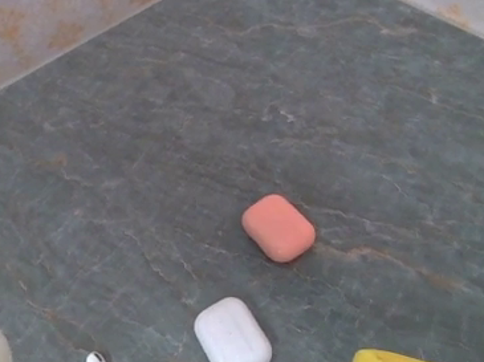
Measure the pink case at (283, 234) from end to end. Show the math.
Physical size ≈ 5.9 cm
Edge pixels: (253, 204), (303, 253)
Size in pixels = √((303 - 253)² + (253 - 204)²) = 70 px
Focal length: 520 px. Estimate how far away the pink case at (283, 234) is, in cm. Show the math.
Depth = focal length · physical size / size in pixels = 520 · 5.9 / 70 = 43.8 cm
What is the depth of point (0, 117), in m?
0.634
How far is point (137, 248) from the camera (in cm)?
46.7
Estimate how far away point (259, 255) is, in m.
0.436
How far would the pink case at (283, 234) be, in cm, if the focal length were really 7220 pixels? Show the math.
Depth = focal length · physical size / size in pixels = 7220 · 5.9 / 70 = 608.5 cm
